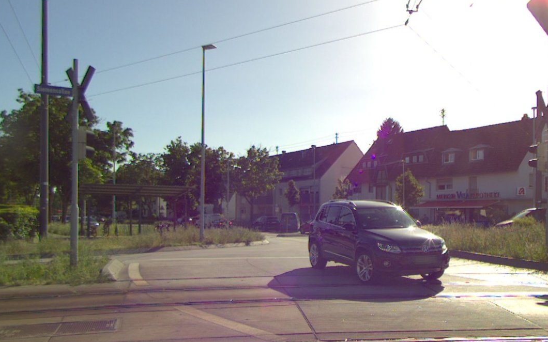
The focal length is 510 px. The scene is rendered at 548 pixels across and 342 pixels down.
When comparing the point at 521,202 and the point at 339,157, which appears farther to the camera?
the point at 339,157

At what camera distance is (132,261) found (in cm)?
1371

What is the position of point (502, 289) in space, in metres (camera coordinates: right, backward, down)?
(4.21, -8.84, 2.09)

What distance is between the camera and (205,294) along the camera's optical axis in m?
8.71

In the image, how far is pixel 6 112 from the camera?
43966mm

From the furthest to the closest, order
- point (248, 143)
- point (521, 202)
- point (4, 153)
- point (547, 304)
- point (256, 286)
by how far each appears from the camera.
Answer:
point (248, 143) > point (4, 153) > point (521, 202) > point (256, 286) > point (547, 304)

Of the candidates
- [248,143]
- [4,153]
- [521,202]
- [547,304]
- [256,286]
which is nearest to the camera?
[547,304]

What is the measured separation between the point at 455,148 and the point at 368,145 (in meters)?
17.8

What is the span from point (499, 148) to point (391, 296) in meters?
43.4

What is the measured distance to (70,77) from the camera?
40.5ft

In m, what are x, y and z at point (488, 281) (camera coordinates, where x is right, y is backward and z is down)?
(4.30, -9.66, 2.12)

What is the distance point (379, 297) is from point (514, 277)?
13.1 feet

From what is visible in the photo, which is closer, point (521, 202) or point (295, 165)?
point (521, 202)

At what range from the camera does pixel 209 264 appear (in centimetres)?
1283

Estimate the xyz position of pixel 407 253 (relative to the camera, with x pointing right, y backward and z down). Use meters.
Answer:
(2.68, -9.87, 1.58)

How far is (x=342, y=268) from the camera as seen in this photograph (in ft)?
38.3

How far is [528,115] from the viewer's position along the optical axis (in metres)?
47.8

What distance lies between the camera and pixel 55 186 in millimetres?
47124

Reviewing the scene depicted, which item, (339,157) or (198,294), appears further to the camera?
(339,157)

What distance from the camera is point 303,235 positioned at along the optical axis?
43.6 feet

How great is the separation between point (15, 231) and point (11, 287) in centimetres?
1501

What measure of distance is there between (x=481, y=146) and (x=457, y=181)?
13.2 ft

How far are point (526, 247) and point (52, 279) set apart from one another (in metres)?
11.3
